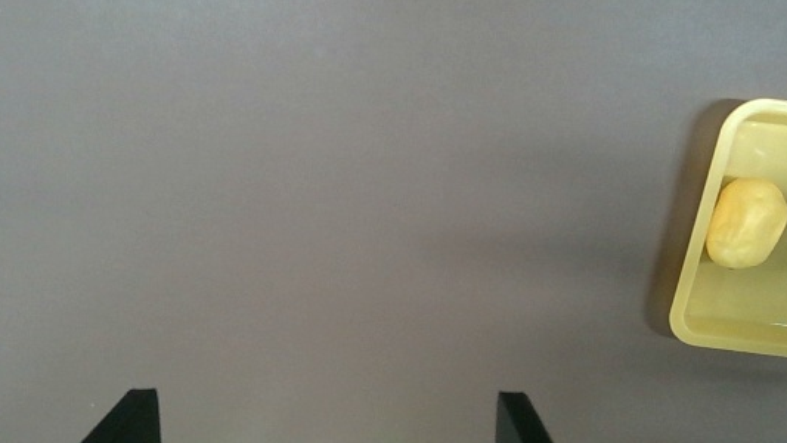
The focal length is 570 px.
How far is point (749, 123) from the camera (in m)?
0.56
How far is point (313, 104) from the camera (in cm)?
58.6
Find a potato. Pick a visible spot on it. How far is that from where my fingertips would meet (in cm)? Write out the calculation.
Where the fingertips would meet: pixel (328, 429), depth: about 16.4 cm
Potato: pixel (752, 213), depth: about 53.9 cm
Ahead = object depth - fingertip depth = 53.9 - 16.4 = 37.5 cm
Right of the fingertips: about 37.9 cm
Down from the fingertips: about -6.2 cm
Straight-line distance = sqrt(ahead^2 + right^2 + down^2) = sqrt(37.5^2 + 37.9^2 + (-6.2)^2) = 53.7 cm
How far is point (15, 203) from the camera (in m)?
0.64
